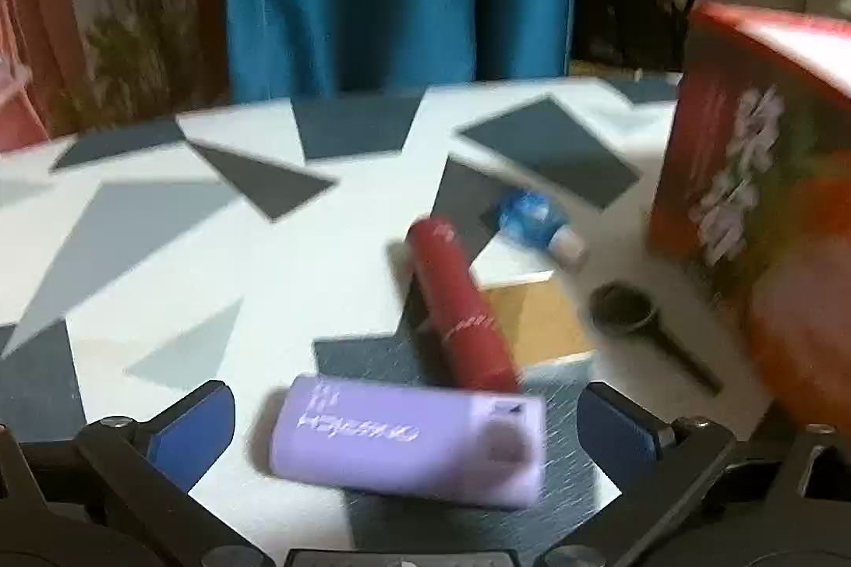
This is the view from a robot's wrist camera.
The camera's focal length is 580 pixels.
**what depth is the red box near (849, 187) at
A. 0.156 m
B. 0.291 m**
A

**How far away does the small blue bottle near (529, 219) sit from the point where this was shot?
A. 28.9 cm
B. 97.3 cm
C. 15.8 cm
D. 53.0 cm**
A

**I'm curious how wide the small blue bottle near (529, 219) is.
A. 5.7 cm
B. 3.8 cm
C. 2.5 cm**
C

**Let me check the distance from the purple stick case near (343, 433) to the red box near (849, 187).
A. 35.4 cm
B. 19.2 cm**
B

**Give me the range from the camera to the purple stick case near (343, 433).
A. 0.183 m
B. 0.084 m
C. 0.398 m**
A

